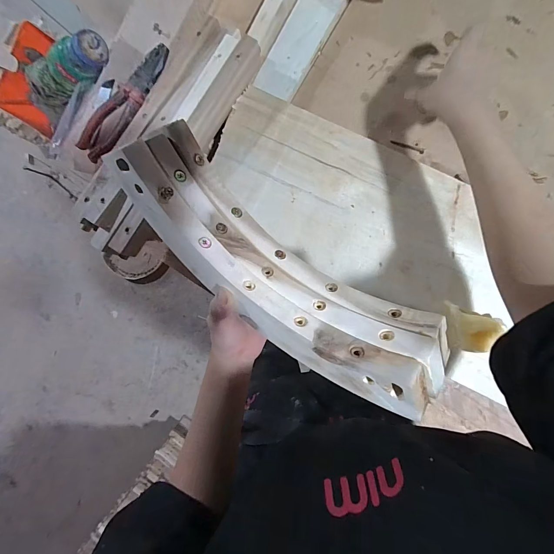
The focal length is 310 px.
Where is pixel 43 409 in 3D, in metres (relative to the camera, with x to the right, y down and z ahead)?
(-1.172, 0.664, 1.533)

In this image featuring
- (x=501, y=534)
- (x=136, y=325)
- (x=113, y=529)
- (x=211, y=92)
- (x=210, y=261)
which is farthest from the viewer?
(x=136, y=325)

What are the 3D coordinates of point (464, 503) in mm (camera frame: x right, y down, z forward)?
(110, 133, 179)

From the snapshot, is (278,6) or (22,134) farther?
(22,134)

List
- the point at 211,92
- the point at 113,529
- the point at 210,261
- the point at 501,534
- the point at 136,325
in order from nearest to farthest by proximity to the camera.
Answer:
the point at 501,534
the point at 210,261
the point at 113,529
the point at 211,92
the point at 136,325

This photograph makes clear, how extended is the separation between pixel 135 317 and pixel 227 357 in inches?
49.96

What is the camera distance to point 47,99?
514 millimetres

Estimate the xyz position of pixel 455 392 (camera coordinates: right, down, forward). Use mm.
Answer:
(228, 146, 389)

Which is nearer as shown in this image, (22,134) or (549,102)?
(549,102)

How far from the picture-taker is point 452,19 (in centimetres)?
41.0

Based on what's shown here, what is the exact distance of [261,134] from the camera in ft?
1.391

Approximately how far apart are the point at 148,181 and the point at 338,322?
174 millimetres

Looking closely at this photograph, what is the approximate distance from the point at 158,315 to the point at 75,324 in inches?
17.51

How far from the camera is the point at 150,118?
0.399 m

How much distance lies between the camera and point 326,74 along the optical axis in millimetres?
433

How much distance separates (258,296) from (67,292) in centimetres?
158.6

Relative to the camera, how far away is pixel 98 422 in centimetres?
144.5

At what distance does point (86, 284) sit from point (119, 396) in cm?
55.6

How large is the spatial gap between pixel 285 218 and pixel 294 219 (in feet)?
0.039

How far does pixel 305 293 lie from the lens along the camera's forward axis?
24.6cm

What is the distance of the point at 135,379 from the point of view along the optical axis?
140.7cm

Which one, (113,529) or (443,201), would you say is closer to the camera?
(113,529)

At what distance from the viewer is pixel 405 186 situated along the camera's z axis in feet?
1.338
